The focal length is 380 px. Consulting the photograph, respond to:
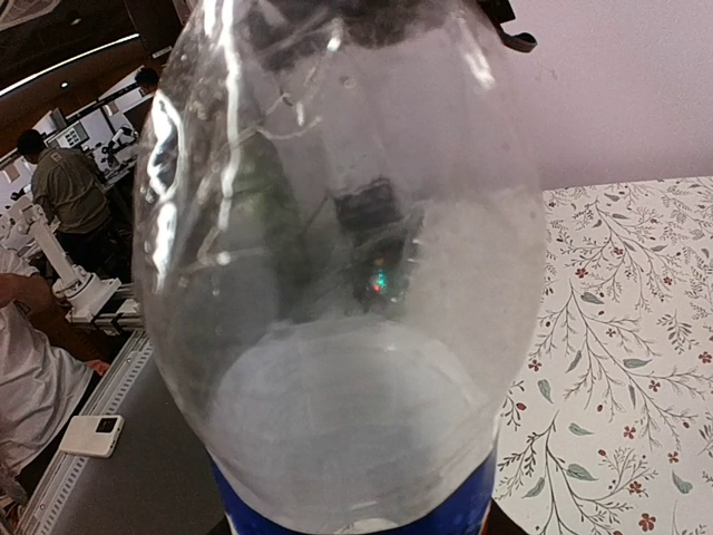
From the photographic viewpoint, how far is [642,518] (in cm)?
21.2

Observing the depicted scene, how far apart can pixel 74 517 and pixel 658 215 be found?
3.383 feet

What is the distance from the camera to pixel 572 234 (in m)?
0.521

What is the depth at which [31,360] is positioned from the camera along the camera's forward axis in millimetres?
678

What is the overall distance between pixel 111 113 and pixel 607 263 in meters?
4.098

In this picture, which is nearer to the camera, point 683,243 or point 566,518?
point 566,518

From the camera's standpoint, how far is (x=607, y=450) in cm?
27.5

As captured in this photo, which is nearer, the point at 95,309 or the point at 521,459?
the point at 521,459

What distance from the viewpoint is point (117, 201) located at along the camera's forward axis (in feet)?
9.547

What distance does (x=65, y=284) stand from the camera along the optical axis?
80.1 centimetres

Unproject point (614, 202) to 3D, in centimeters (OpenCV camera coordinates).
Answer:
(43.7, -10.8, 54.1)

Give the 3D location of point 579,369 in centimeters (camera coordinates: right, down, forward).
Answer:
(24.2, 11.3, 35.5)

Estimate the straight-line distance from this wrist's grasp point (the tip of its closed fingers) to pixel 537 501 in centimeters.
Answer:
28.5

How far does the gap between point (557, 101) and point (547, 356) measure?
0.456 meters

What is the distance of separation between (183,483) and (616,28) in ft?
3.101

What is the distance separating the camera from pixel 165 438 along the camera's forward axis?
1.514ft

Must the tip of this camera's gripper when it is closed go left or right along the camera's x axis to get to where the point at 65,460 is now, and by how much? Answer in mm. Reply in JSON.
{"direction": "left", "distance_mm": 519}

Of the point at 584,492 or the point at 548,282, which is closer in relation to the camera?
the point at 584,492

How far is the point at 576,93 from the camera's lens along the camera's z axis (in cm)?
54.7

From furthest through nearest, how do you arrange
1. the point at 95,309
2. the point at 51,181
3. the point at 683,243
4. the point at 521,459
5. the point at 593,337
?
the point at 51,181
the point at 95,309
the point at 683,243
the point at 593,337
the point at 521,459

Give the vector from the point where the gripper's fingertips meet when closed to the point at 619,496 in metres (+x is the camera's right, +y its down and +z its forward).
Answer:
(0.231, 0.153, 0.144)

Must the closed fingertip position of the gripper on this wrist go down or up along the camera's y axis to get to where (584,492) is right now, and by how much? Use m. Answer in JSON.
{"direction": "down", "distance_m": 0.151}

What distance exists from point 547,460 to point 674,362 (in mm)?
185

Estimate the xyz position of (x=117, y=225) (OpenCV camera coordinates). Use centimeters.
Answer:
(-215.4, -35.6, 292.8)

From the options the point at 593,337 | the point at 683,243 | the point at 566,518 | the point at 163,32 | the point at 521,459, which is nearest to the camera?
the point at 566,518

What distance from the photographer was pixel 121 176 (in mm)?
2994

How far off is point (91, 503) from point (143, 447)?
0.132 meters
